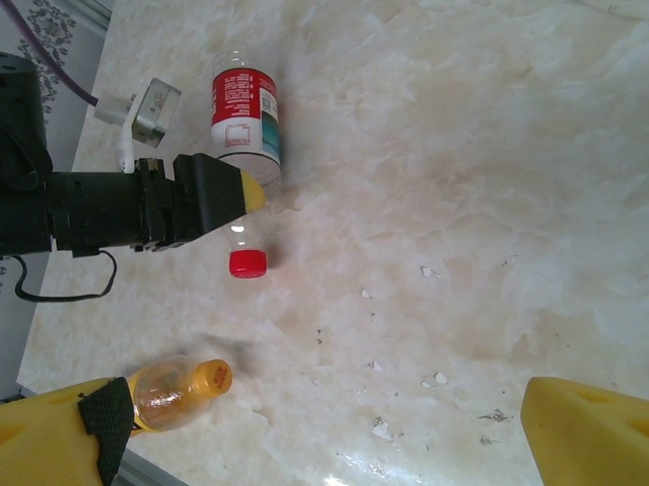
Input: Compute the depth of point <522, 100> in camera coordinates. Measure in millimetres. Roughly is fine. Use a full sentence.
Output: The distance between the camera and point <522, 100> comes out to 272 millimeters.
Input: Give me the direct distance from point <571, 96> to point <501, 462>. Measure in millimetres. Roughly is fine. Use a full sentence.
Output: Measured in 3D, the distance from point <571, 96> to point <501, 462> is 231 millimeters.
Input: In this image, is point <510, 162> over 700 millimeters away from the camera? Reply YES or NO.
Output: NO
Input: At what distance from the camera does point <80, 178> appear? Measure in millimetres. Roughly is fine. Tell me briefly.
Output: The distance from the camera to point <80, 178> is 244 millimeters.
Input: quick check: point <52, 407> or point <571, 96> closer to cam? Use a full sentence.
Output: For point <52, 407> versus point <571, 96>, closer to the camera is point <52, 407>.
Input: Compute the depth of point <501, 462> in camera coordinates. Measure in millimetres. Roughly is fine. Tell me briefly.
Output: Point <501, 462> is at a depth of 232 millimeters.
Input: need distance point <510, 162> to point <52, 407>
Measure in millimetres. Roughly is fine. Use a full sentence.
Output: Point <52, 407> lies at a distance from point <510, 162> of about 276 millimeters.
